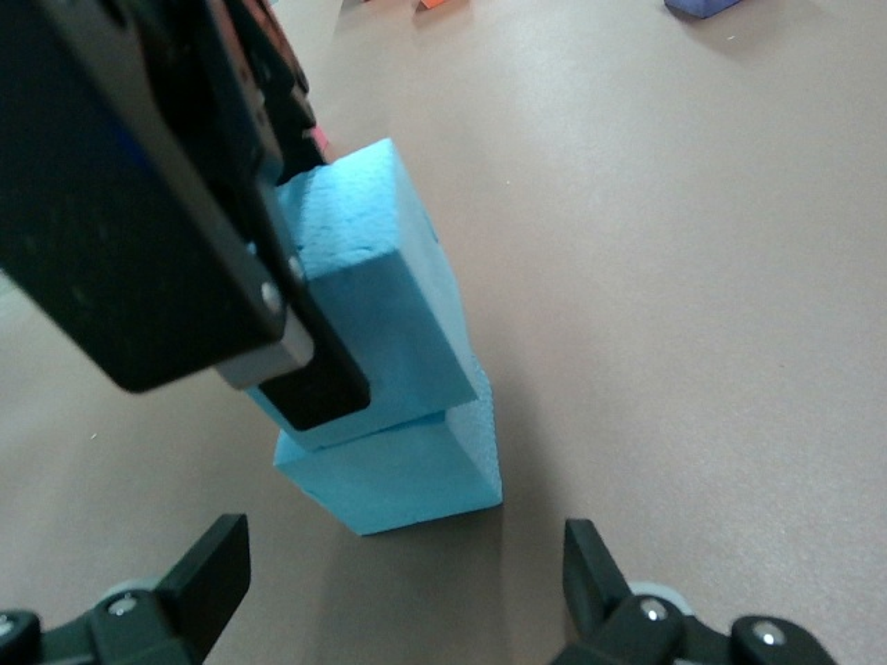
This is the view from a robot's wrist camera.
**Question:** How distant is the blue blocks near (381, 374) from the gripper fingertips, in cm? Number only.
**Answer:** 5.1

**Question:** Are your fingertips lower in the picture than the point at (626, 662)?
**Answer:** no

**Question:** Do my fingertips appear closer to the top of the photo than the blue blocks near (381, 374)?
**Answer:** no

